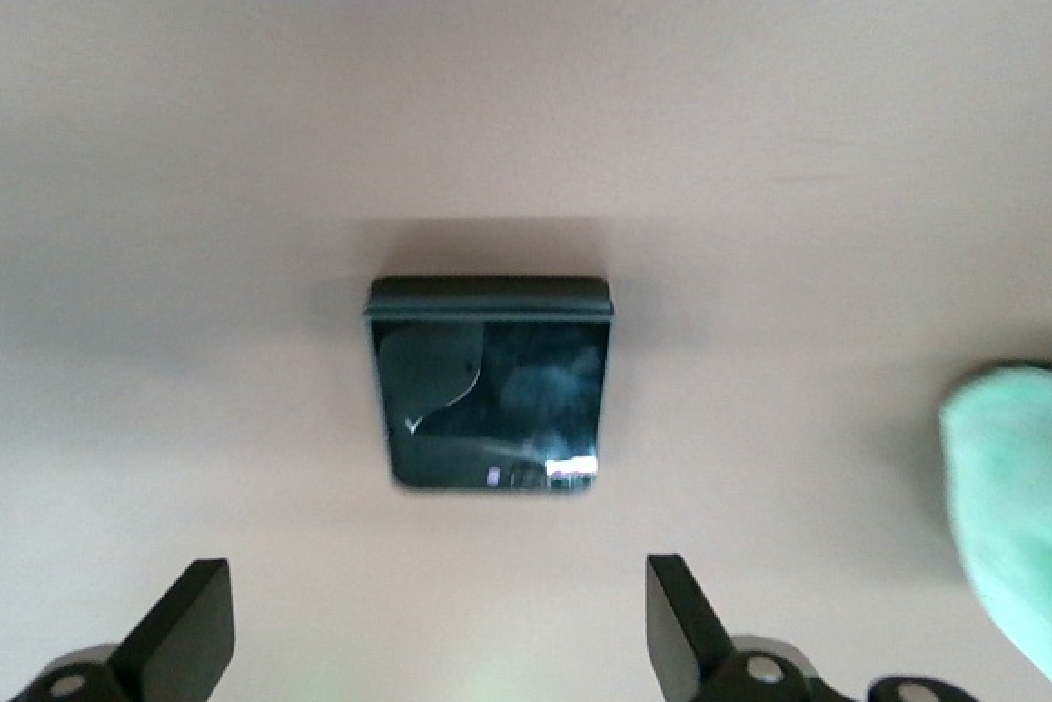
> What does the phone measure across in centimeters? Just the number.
6.9
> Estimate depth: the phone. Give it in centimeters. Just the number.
21.8
